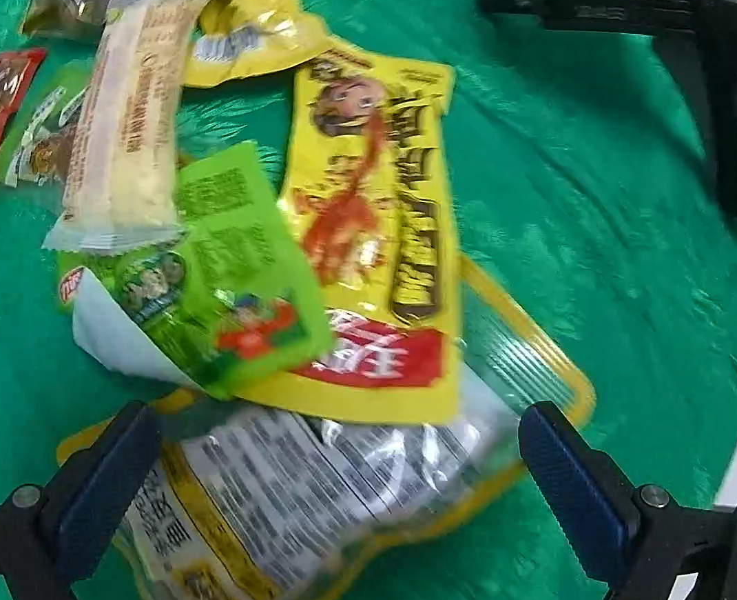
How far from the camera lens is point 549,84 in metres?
0.189

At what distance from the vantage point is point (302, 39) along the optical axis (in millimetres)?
151

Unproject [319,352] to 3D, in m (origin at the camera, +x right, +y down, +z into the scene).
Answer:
(-0.012, 0.013, 0.107)

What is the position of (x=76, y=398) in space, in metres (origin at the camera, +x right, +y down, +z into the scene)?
(-0.098, 0.035, 0.117)

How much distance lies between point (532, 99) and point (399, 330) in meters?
0.144

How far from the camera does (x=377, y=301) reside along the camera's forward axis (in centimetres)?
12.2

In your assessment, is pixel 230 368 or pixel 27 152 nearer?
pixel 230 368

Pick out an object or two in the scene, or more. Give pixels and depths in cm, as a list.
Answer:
- beige bar (133, 117): 10.6 cm
- yellow cartoon bag (374, 193): 13.5 cm
- green tabletop (574, 234): 16.3 cm
- yellow-edged pouch (305, 512): 10.6 cm
- green packet (222, 276): 10.9 cm

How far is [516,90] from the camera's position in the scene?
18.3 centimetres

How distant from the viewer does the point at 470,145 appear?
0.548 feet

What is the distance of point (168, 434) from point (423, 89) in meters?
0.160

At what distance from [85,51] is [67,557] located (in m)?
0.225

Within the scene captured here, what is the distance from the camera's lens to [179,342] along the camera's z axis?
0.104 meters

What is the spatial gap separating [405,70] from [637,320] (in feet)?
0.488

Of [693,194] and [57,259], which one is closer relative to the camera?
[57,259]

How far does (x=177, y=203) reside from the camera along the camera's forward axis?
0.113 metres

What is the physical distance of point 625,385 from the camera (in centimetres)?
14.9

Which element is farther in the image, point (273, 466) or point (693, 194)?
point (693, 194)
